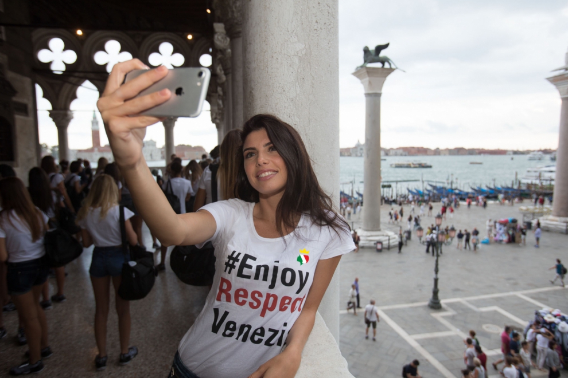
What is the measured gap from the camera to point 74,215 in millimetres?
4492

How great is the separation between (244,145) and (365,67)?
15.4m

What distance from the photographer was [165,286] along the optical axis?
4559 mm

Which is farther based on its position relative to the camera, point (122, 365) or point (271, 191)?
point (122, 365)

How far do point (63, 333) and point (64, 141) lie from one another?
42.7 ft

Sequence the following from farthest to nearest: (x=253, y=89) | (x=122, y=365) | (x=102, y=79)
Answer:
1. (x=102, y=79)
2. (x=122, y=365)
3. (x=253, y=89)

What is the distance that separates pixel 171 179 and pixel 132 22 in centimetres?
1215

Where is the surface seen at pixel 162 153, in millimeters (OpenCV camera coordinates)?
(-5678, -1670, 16547)

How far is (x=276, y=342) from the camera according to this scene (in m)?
1.32

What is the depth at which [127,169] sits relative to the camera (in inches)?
36.0

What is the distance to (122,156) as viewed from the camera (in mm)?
877

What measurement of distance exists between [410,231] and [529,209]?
398 inches

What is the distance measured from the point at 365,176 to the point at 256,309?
1576cm

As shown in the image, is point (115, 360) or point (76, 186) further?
point (76, 186)

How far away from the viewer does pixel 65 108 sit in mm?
14125

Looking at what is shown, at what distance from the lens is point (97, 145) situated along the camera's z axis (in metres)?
24.3

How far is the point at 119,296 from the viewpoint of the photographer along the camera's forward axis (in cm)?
292

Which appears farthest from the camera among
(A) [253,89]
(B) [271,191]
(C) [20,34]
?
(C) [20,34]

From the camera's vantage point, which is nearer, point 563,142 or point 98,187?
point 98,187

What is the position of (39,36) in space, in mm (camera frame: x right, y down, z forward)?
(-8492, -5299, 12359)

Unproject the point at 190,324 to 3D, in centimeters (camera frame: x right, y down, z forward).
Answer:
(-96, 138, 362)

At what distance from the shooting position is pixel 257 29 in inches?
70.9

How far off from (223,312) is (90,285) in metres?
4.17
